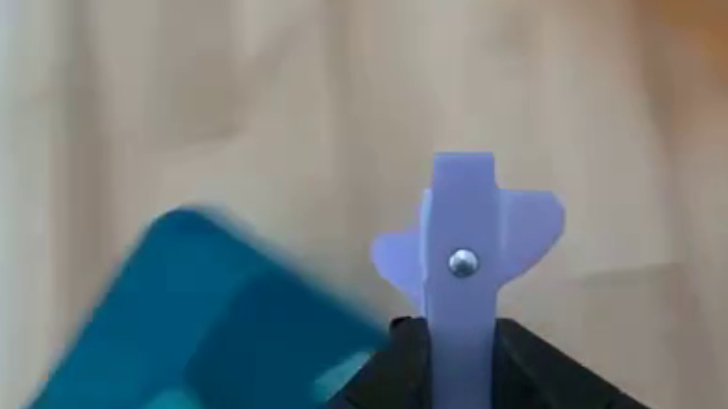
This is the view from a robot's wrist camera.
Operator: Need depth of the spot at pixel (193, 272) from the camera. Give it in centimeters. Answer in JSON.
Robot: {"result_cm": 23.2}
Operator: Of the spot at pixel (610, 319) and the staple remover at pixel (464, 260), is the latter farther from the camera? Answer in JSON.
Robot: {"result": false}
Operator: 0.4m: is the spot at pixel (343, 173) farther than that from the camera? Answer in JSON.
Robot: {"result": false}
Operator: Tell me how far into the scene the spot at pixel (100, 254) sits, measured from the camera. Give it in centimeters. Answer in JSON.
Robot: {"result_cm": 28.2}
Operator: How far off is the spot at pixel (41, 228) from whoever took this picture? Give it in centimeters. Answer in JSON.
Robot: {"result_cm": 29.1}
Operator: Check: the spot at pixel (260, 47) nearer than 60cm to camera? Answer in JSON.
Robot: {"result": true}
